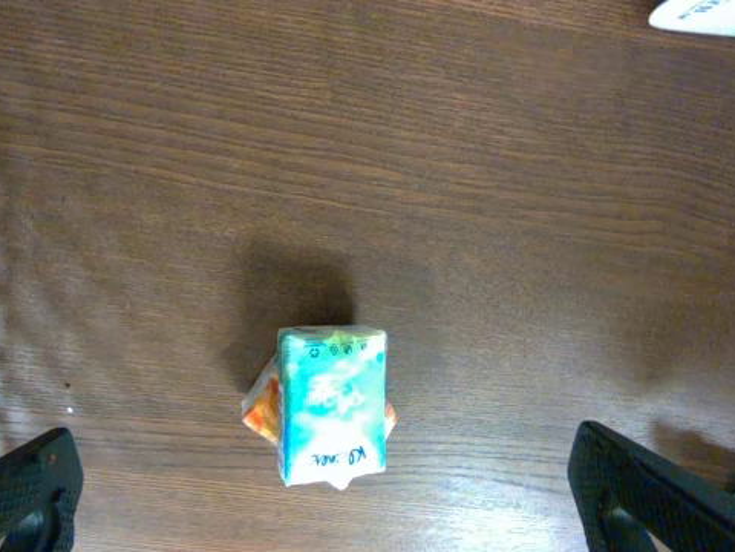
(1) Find the distance between the surface at 313,503 and the surface at 11,333.
Solution: 20.4 cm
(2) In this picture, how far from the camera is the surface at 432,91?
Solution: 26.0 cm
(3) Say the depth of the surface at 11,333.
Solution: 26.1 cm
(4) What's farther from the viewpoint: the surface at 328,362 or the surface at 313,503?
Solution: The surface at 313,503
(5) Between the surface at 328,362 and the surface at 717,414, how far is it?
Solution: 26.0 cm
(6) Give me the range from the camera to the surface at 564,387.
Solution: 31.1 cm
(7) How far away from the viewer does the surface at 717,414 sit?
Solution: 32.8 cm
(8) Estimate depth: the surface at 181,394.
Solution: 28.2 cm
